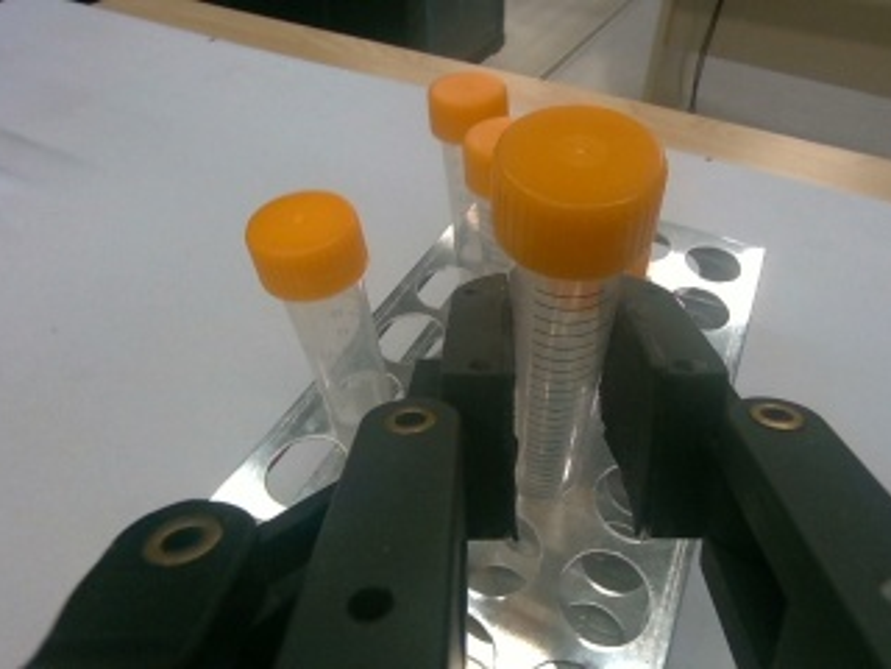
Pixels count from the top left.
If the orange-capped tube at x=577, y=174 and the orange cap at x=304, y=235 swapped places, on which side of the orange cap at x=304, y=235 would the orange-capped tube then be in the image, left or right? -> left
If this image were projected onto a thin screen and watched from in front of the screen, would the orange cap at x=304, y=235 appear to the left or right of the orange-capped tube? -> left
